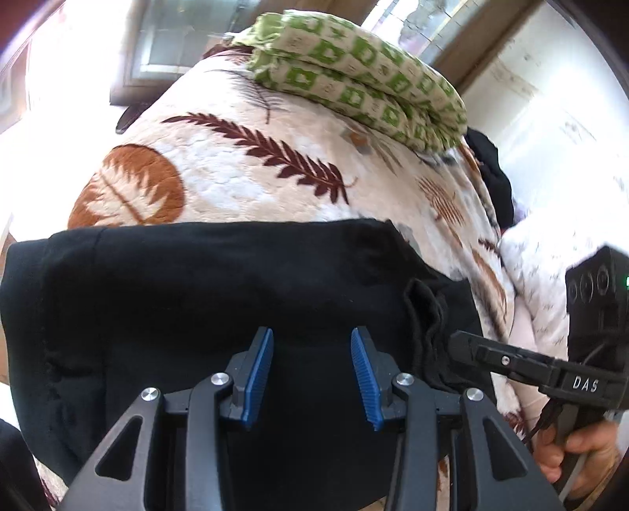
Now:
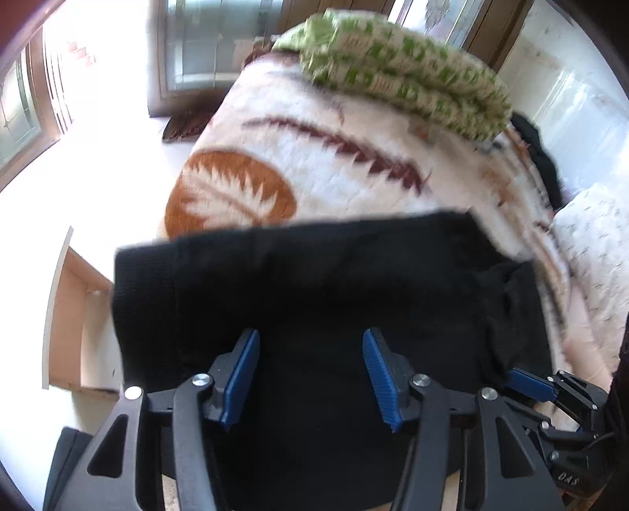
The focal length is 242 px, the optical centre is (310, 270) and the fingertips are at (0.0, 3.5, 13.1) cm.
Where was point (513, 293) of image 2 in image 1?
[439, 312]
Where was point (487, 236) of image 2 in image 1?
[413, 251]
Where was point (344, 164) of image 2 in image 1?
[250, 167]
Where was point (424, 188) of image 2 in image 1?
[342, 196]
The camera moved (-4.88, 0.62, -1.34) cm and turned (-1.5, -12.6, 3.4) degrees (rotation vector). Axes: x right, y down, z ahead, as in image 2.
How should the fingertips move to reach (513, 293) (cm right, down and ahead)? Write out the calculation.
In image 1: (439, 312)
Lens distortion: too large to triangulate
Depth ≈ 16.3 cm
Right of the camera ≈ 18.6 cm
Down from the camera ≈ 2.1 cm
Offset = (right, down, depth) − fingertips = (18.6, 2.1, 16.3) − (0.0, 3.5, 13.1) = (18.6, -1.4, 3.2) cm
Between the fingers? no
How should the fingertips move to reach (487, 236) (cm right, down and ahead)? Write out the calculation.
In image 1: (413, 251)
Lens distortion: too large to triangulate
Depth ≈ 19.6 cm
Right of the camera ≈ 18.0 cm
Down from the camera ≈ -3.5 cm
Offset = (right, down, depth) − fingertips = (18.0, -3.5, 19.6) − (0.0, 3.5, 13.1) = (18.0, -7.0, 6.5) cm
Between the fingers? no
